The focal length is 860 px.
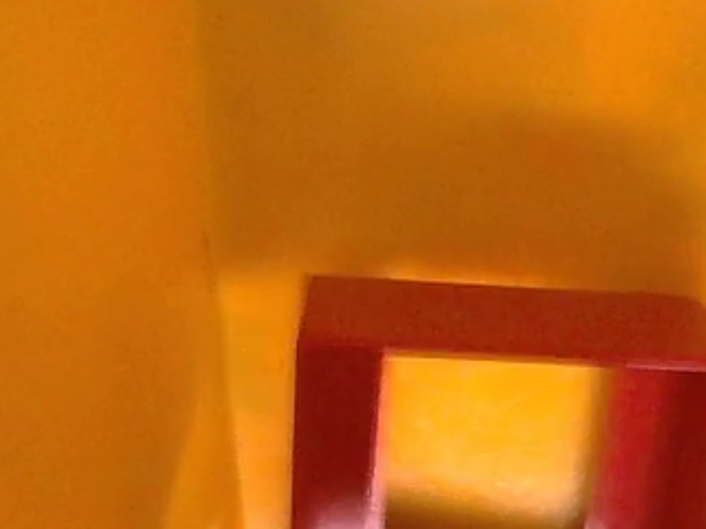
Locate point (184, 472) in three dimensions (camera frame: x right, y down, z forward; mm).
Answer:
(-24, 30, 122)

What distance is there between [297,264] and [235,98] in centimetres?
2.6

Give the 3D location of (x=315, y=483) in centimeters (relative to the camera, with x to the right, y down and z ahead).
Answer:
(-0.5, 2.7, 10.6)

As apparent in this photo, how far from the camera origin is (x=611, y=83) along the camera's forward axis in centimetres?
12.5

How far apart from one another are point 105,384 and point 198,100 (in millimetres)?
48

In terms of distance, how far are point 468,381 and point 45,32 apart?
0.08m

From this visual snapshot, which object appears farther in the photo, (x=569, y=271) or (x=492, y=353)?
(x=569, y=271)

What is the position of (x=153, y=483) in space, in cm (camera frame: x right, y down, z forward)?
(-2.6, 2.9, 11.3)

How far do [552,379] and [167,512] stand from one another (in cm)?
6.0

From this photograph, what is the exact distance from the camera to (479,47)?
12.6cm

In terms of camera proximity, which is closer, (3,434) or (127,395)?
(3,434)

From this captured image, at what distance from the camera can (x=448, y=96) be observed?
12.8cm

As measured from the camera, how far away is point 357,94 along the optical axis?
0.423 feet

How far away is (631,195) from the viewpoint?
0.13 metres

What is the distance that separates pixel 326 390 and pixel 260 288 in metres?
0.03

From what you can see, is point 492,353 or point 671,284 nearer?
point 492,353

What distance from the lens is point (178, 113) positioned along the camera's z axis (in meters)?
0.12

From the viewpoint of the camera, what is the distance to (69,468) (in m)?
0.09

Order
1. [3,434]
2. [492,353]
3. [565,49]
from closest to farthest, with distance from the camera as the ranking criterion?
[3,434]
[492,353]
[565,49]

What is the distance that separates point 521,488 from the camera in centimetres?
13.3

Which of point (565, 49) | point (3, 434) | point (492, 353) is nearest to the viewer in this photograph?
point (3, 434)

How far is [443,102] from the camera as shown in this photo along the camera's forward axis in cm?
12.8
